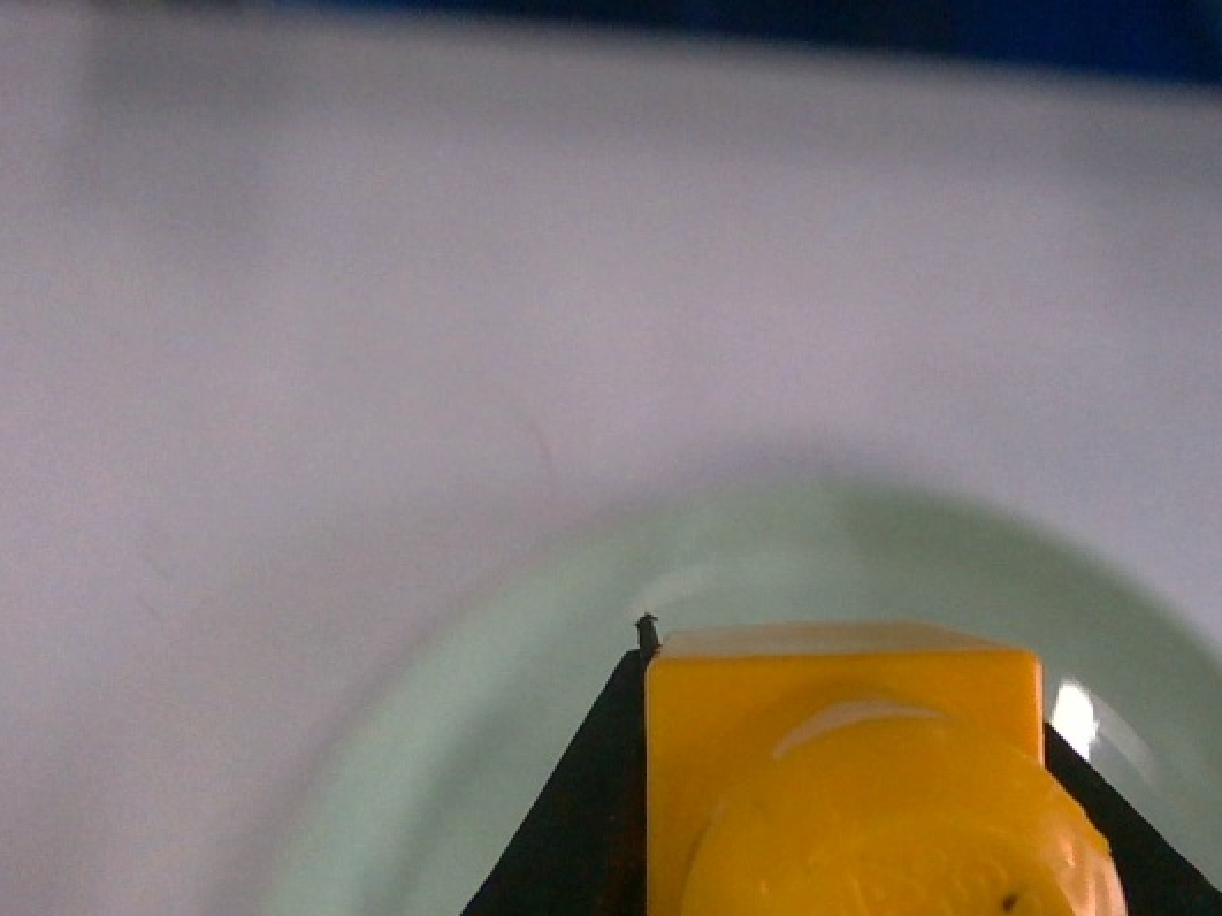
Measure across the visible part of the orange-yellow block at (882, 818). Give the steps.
Real size ~ 3.0 cm
Edge pixels: (650, 818), (1085, 818)
Apparent size = 1085 - 650 = 435 px
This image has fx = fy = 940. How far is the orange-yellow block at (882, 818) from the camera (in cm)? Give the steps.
Distance = focal length * real size / apparent size = 940 * 3.0 / 435 = 6.5 cm
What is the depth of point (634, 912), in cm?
6.8
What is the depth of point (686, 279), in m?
0.21
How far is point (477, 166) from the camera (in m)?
0.21
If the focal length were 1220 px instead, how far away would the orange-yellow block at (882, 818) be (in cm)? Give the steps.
Distance = focal length * real size / apparent size = 1220 * 3.0 / 435 = 8.4 cm
